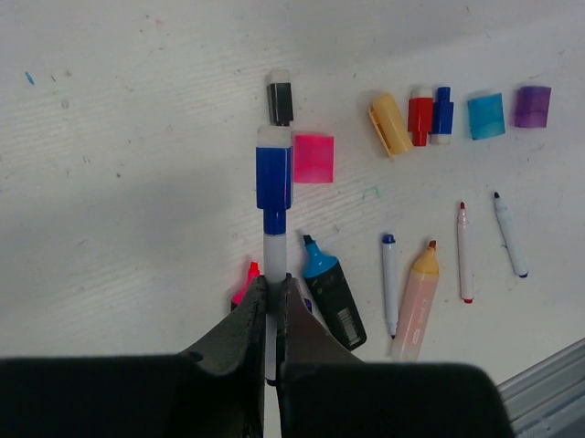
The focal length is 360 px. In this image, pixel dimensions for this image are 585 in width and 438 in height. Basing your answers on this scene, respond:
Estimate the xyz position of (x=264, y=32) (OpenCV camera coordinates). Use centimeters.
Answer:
(-2.1, -11.6, 21.5)

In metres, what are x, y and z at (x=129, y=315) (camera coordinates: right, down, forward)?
(-0.107, 0.059, 0.224)

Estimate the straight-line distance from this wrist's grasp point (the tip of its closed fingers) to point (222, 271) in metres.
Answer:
0.098

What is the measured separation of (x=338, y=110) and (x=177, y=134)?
0.105 meters

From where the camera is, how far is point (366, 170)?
0.254 metres

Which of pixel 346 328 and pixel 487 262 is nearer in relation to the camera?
pixel 346 328

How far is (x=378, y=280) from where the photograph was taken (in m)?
0.276

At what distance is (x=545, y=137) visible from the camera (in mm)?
298

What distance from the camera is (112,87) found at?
0.647 feet

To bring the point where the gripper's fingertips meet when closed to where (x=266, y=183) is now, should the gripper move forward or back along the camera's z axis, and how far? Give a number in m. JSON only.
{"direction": "back", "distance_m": 0.020}

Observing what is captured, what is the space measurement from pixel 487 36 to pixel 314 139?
6.34 inches

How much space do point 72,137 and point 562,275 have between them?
0.417 meters

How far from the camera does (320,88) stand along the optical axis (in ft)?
0.762

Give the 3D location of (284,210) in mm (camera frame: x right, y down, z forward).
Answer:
(-5, -4, 132)

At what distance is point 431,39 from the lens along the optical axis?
24.9 centimetres

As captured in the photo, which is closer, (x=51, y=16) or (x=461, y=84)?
(x=51, y=16)

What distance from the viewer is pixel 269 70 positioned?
0.221m

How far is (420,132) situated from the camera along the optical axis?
25.0cm

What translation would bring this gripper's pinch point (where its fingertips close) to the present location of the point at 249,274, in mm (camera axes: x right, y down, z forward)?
(-24, 10, 85)

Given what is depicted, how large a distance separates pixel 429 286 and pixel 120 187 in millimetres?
227

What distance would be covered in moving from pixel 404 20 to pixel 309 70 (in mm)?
78

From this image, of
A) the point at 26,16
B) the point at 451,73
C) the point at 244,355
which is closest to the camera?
the point at 244,355

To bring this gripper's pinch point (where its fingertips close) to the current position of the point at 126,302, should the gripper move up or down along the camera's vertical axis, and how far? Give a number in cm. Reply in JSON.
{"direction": "down", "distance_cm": 2.6}

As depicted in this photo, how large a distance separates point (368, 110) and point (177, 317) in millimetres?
185

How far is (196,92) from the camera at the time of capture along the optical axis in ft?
0.691

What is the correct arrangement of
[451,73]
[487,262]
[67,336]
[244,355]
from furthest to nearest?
[487,262] → [451,73] → [67,336] → [244,355]

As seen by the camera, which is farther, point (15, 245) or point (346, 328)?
point (346, 328)
